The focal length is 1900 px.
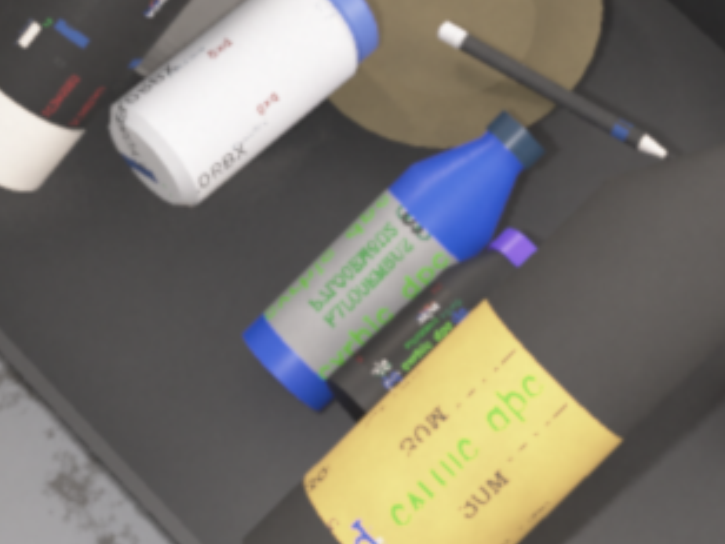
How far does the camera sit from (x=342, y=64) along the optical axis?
37.21 inches

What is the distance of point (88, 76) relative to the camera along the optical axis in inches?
35.55

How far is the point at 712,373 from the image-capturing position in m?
0.974

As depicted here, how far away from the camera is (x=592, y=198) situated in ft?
2.732

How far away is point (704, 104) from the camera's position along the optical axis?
1.018 m

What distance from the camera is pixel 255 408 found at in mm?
978

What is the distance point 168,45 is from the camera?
40.68 inches

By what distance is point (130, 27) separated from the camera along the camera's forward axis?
0.894m
